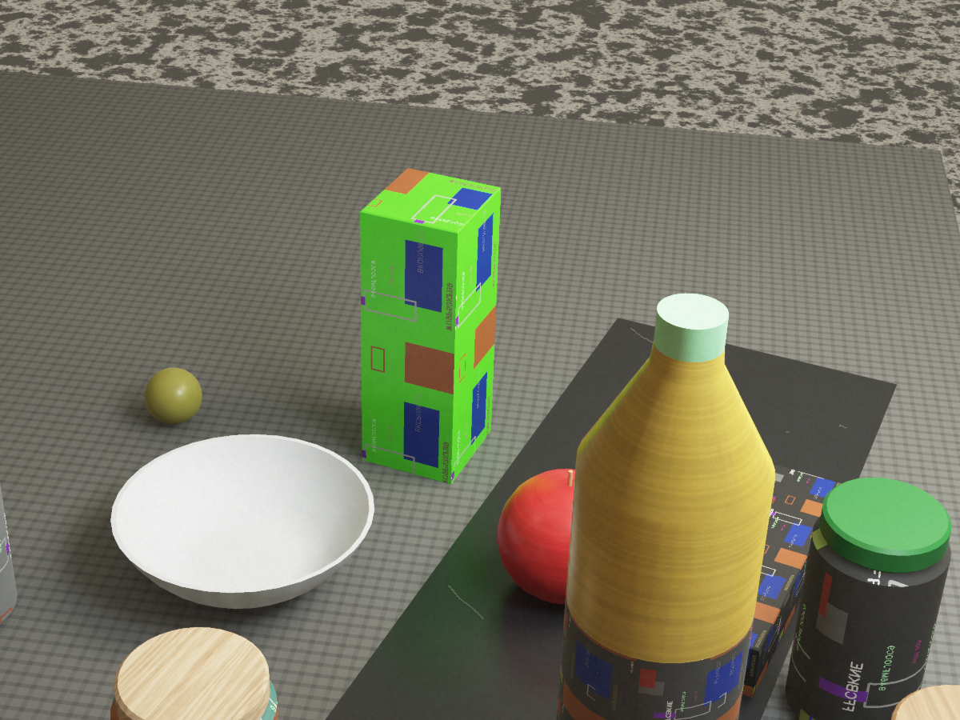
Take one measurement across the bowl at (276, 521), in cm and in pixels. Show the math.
Real size ≈ 15.6 cm
Edge pixels: (111, 521), (371, 521)
Size in the image = 371 − 111 = 260 px
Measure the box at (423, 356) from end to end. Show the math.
Real size ≈ 20.4 cm
Edge pixels: (419, 475), (431, 173)
Size in the image = √((431 − 419)² + (475 − 173)²) = 302 px
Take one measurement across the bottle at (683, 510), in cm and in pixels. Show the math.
Real size ≈ 8.5 cm
Edge pixels: (572, 502), (768, 517)
Size in the image = √((768 − 572)² + (517 − 502)²) = 197 px
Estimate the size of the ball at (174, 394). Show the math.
Real size ≈ 3.9 cm
Edge pixels: (146, 406), (199, 385)
Size in the image = √((199 − 146)² + (406 − 385)²) = 57 px
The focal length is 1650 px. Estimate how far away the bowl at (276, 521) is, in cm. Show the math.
Distance = focal length × real size / size in the image = 1650 × 15.6 / 260 = 99.0 cm
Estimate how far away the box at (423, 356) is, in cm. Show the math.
Distance = focal length × real size / size in the image = 1650 × 20.4 / 302 = 111.5 cm
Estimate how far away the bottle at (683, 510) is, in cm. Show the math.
Distance = focal length × real size / size in the image = 1650 × 8.5 / 197 = 71.2 cm
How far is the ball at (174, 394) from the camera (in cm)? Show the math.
Distance = focal length × real size / size in the image = 1650 × 3.9 / 57 = 112.9 cm
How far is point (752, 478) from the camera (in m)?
0.705
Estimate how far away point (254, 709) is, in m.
0.776
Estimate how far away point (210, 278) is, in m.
1.335
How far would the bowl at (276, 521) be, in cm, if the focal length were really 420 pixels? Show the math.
Distance = focal length × real size / size in the image = 420 × 15.6 / 260 = 25.2 cm
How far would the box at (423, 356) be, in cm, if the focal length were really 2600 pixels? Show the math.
Distance = focal length × real size / size in the image = 2600 × 20.4 / 302 = 175.6 cm
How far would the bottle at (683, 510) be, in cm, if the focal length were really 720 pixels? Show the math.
Distance = focal length × real size / size in the image = 720 × 8.5 / 197 = 31.1 cm
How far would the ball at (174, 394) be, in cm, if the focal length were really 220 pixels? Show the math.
Distance = focal length × real size / size in the image = 220 × 3.9 / 57 = 15.1 cm
